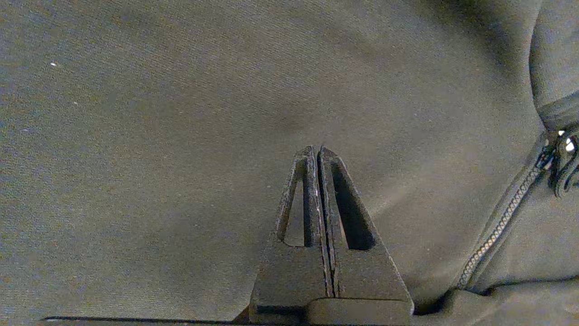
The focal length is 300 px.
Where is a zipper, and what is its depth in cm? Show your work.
Pixel: (543, 163)
Endpoints: (459, 288), (553, 148)
Apparent span = √((553 - 459)² + (288 - 148)²) = 169 px
Real span ≈ 11.4 cm
Distance from the camera = focal length · real span / apparent span = 300 · 11.4 / 169 = 20.2 cm
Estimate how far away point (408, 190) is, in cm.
17.8
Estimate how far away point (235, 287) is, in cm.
14.7
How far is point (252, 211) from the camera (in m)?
0.14
